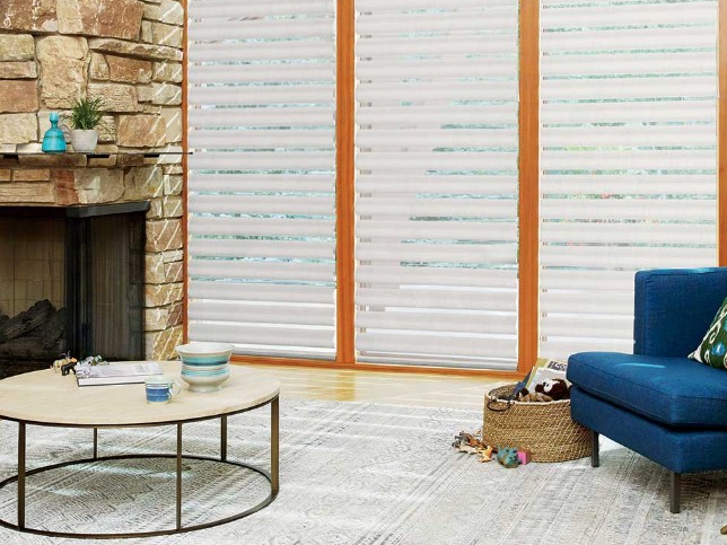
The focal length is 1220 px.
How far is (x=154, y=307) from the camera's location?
686 cm

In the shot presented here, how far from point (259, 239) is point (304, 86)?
906 millimetres

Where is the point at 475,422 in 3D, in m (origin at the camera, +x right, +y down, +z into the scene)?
(0.50, 0.67, 5.41)

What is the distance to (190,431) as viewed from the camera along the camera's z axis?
17.1 feet

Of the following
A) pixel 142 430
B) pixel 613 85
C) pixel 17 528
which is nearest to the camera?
pixel 17 528

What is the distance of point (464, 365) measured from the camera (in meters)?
6.65

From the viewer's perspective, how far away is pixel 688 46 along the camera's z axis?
6.10 m

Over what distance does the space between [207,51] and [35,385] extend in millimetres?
3231

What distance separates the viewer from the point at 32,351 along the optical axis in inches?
242

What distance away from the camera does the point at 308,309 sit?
22.7ft

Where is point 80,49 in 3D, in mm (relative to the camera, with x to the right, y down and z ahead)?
(-1398, -1107, 6124)

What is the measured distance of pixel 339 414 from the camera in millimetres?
5605

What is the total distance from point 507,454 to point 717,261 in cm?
210

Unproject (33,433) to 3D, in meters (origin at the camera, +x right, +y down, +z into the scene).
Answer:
(-1.38, 0.68, 5.20)

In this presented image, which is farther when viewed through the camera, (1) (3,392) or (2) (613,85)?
(2) (613,85)

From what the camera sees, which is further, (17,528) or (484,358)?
(484,358)

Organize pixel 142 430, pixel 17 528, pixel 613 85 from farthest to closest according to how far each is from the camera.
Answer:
1. pixel 613 85
2. pixel 142 430
3. pixel 17 528

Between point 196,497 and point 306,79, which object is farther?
point 306,79

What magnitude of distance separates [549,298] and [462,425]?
51.5 inches

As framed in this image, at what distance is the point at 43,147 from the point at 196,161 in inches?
50.0

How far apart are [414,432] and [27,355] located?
2115 mm

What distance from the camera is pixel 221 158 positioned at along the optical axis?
277 inches

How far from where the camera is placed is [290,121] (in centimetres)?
687
